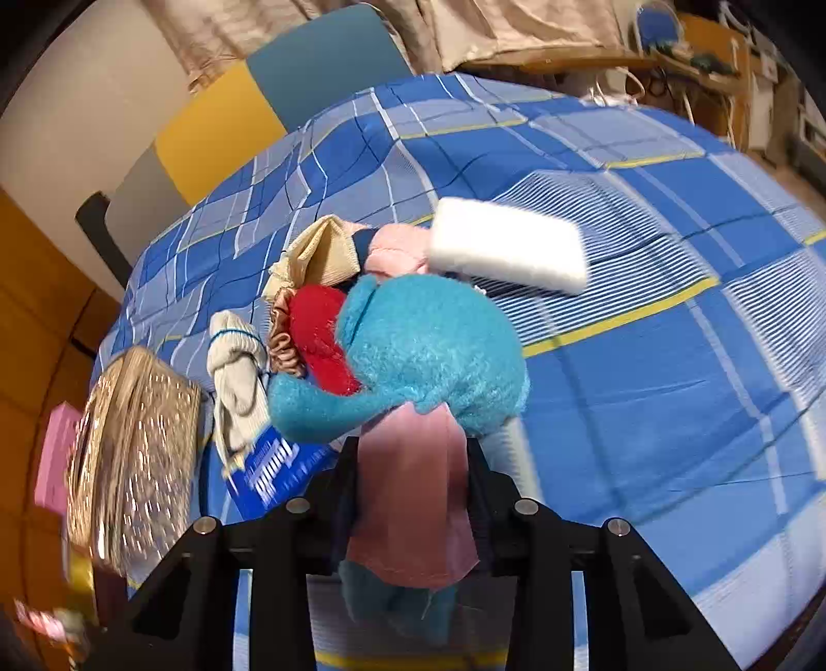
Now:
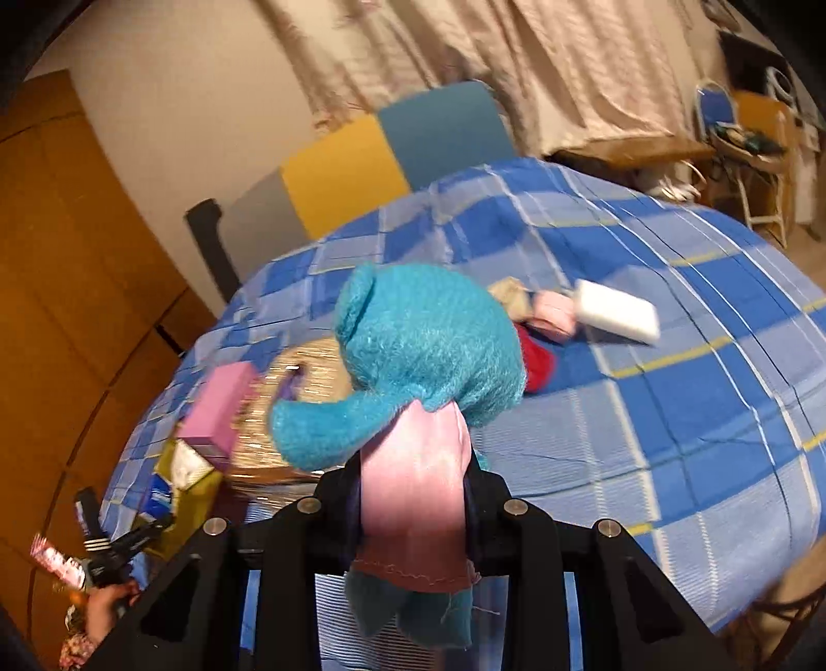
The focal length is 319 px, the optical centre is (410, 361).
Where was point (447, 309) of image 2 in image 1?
moved
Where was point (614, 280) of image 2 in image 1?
[513, 193]
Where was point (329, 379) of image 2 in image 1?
[103, 426]
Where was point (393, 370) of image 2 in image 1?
moved
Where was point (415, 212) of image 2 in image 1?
[285, 155]
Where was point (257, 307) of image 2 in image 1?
[136, 301]
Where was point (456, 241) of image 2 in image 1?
[317, 178]
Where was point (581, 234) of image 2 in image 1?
[469, 139]
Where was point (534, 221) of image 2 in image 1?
[404, 133]
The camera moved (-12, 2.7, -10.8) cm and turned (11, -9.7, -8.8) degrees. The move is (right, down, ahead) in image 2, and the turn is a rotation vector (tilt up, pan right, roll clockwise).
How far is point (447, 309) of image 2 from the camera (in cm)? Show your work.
In image 1: it moved, so can't triangulate
Estimated depth ≈ 9.7 cm
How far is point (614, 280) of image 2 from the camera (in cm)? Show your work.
In image 1: (513, 193)
Lens distortion: too large to triangulate
Estimated depth ≈ 34.3 cm
